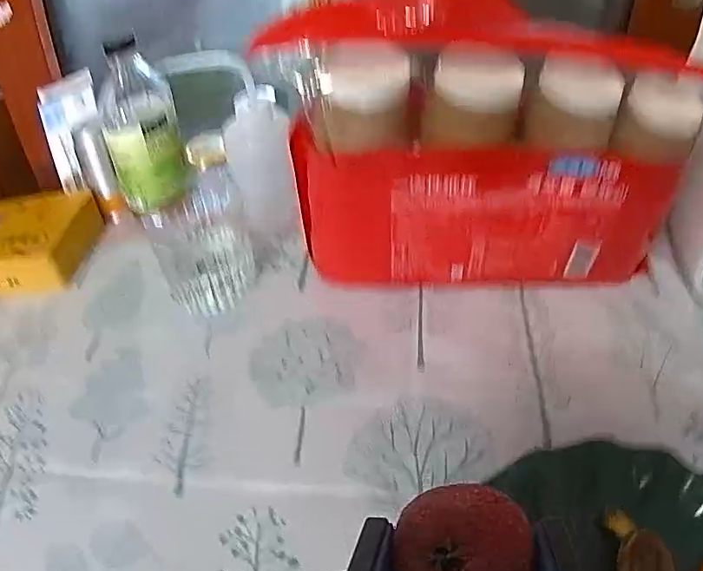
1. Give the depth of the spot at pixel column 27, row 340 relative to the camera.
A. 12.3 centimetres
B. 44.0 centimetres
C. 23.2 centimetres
B
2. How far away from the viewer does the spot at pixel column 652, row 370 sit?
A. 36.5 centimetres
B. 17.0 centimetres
A
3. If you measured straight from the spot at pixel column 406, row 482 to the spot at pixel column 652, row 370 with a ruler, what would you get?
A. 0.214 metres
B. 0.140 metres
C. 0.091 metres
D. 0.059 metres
A
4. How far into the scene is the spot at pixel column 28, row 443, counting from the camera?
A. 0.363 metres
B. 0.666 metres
A
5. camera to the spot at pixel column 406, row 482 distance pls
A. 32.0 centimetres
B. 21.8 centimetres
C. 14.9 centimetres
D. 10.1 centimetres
A
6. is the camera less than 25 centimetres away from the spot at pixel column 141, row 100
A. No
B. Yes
A
